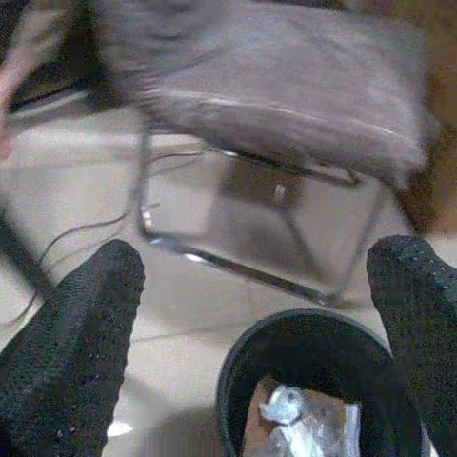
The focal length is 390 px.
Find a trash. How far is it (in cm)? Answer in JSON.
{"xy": [300, 423], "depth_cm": 56.3}
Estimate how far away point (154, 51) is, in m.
0.526
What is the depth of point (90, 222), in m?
0.868
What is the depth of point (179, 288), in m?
0.792
